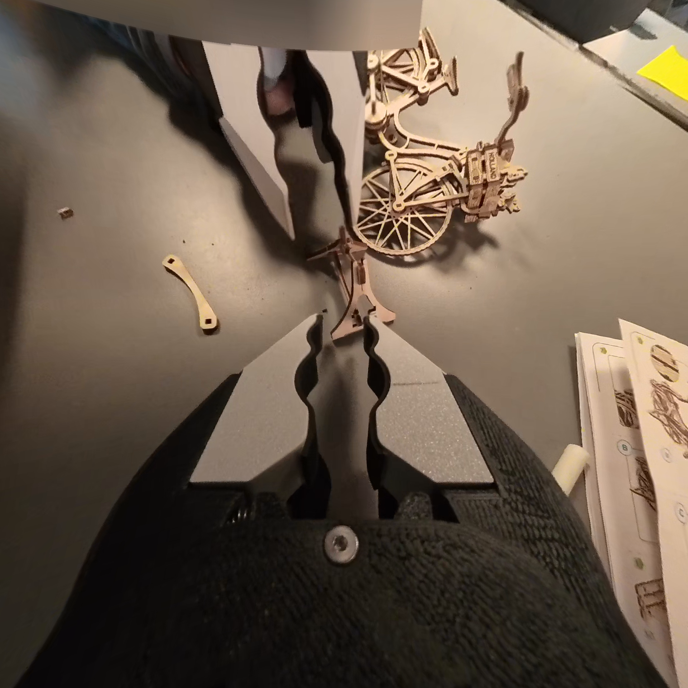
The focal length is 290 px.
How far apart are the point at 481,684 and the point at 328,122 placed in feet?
0.66

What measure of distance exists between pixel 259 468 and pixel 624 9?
59.2cm

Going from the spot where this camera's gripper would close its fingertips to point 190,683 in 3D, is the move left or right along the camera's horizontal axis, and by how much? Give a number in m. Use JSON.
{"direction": "left", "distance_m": 0.019}

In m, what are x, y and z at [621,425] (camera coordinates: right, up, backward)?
(0.144, -0.042, -0.150)

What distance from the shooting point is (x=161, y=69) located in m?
0.21

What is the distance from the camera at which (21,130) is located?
7.99 inches

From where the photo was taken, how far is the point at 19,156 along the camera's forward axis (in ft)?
0.64

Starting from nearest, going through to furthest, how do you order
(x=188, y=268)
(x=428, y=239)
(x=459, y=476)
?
(x=459, y=476) < (x=188, y=268) < (x=428, y=239)

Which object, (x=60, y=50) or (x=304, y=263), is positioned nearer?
(x=304, y=263)

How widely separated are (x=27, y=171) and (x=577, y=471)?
0.37m

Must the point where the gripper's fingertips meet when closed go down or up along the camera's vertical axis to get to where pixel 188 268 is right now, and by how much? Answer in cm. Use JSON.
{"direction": "up", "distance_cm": 3.2}

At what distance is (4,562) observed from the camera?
0.12m

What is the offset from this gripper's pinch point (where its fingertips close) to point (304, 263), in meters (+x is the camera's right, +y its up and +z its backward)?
(-0.024, 0.037, -0.028)

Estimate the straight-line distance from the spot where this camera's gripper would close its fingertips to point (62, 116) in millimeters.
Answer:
263

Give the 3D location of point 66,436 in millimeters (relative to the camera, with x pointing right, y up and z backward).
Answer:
(-130, -43, -136)

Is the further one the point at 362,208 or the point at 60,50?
the point at 60,50

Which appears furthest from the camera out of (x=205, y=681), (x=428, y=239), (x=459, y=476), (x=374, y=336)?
(x=428, y=239)

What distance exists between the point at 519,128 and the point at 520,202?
89 millimetres

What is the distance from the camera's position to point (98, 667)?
0.125ft

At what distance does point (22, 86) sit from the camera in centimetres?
21.9

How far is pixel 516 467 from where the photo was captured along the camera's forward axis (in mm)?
67

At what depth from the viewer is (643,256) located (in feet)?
0.67

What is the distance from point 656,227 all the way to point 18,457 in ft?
1.36

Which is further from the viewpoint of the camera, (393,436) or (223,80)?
(223,80)

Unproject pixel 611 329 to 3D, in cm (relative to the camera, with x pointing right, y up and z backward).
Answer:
(16.8, 0.9, -18.1)

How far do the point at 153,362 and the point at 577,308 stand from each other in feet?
0.83

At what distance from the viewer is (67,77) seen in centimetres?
22.7
